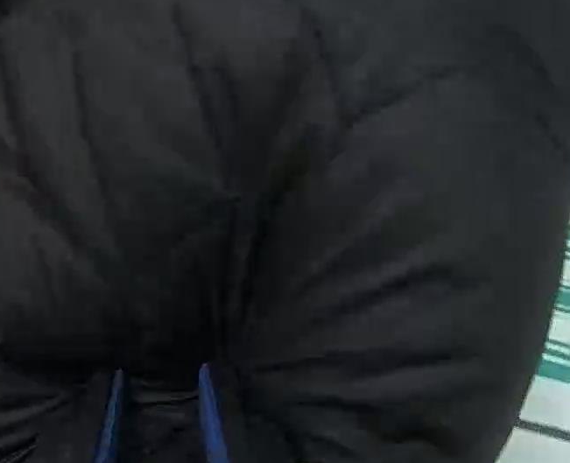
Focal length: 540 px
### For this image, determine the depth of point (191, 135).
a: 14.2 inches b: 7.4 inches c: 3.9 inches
c

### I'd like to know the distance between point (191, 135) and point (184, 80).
0.4 inches

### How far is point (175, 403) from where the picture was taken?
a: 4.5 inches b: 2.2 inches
a

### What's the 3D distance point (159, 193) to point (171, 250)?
0.4 inches

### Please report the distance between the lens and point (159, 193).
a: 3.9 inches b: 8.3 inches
a

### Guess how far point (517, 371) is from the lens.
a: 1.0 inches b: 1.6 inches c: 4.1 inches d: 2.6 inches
c

